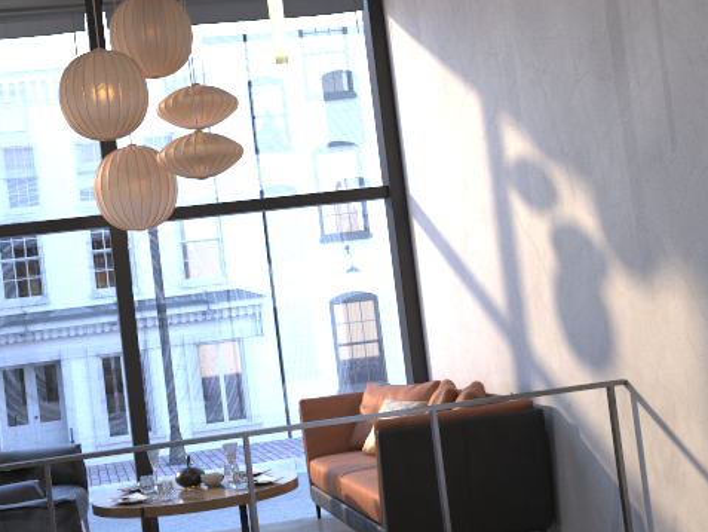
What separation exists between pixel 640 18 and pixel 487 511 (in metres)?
2.54

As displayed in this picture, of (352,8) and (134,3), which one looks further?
(352,8)

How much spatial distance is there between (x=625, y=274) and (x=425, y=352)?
329cm

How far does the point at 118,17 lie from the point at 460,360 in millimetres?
2786

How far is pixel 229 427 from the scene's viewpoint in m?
8.45

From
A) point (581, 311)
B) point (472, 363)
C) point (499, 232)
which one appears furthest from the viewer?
point (472, 363)

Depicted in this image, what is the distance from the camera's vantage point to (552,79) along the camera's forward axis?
588cm

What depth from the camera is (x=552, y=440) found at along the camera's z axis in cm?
642

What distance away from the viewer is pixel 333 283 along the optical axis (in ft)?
28.4

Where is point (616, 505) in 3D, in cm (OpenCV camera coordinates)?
(113, 103, 574)

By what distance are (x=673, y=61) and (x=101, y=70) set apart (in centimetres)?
312

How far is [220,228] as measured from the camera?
8508 millimetres

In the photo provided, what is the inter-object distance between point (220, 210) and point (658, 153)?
13.0ft

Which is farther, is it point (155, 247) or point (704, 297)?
point (155, 247)

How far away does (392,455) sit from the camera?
243 inches

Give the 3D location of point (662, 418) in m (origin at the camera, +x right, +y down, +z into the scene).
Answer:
(1.20, 0.59, 5.18)

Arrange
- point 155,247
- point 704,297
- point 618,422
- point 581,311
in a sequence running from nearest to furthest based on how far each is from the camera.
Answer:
point 704,297
point 618,422
point 581,311
point 155,247

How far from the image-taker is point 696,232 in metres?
4.72

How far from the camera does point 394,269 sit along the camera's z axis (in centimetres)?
870

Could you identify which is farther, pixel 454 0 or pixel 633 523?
pixel 454 0

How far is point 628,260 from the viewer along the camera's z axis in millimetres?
5317

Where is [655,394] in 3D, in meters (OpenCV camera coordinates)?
(1.19, 0.50, 5.22)

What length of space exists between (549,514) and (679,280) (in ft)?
6.22
